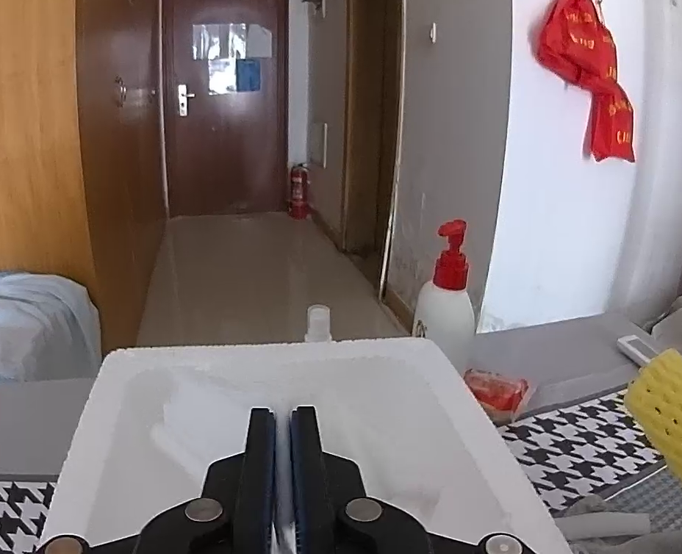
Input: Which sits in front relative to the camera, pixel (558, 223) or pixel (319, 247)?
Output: Going with pixel (558, 223).
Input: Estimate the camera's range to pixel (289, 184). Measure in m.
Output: 3.87 metres, roughly.
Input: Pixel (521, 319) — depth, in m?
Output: 1.65 metres from the camera.
